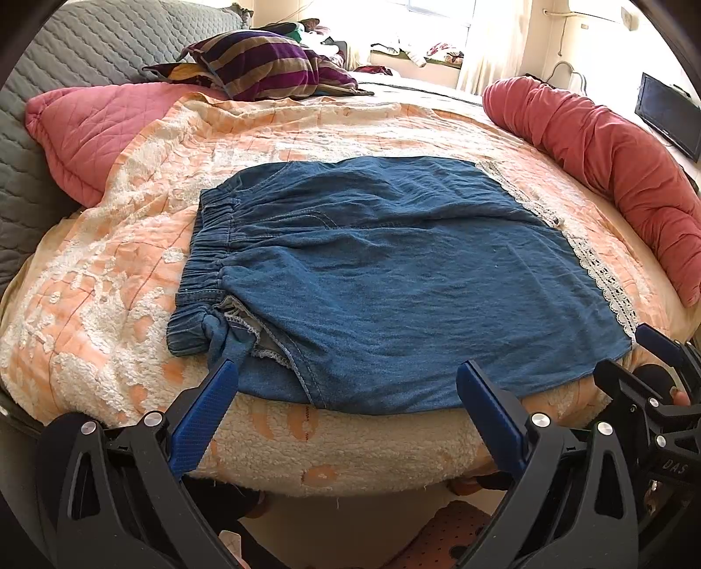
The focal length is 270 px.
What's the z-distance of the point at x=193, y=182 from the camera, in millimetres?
316 mm or so.
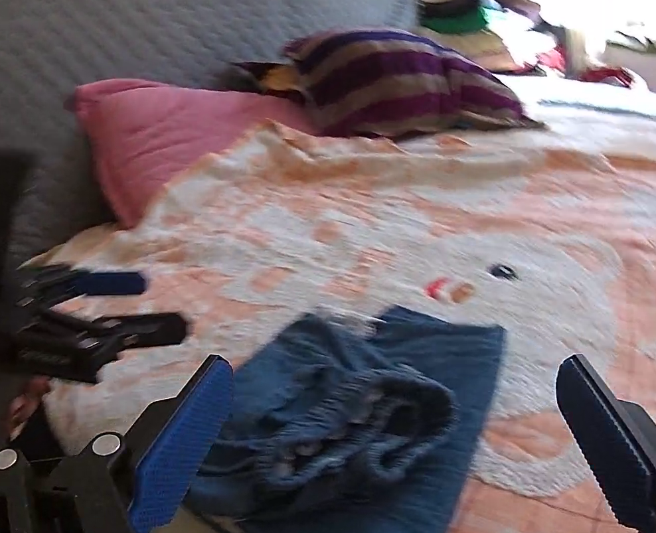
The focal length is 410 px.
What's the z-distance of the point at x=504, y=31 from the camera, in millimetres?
1636 mm or so.
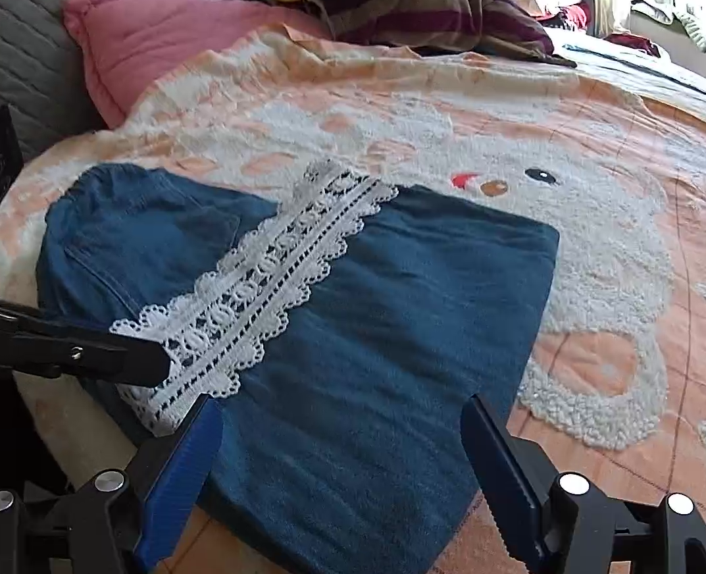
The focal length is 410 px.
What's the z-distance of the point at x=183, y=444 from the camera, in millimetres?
87 mm or so.
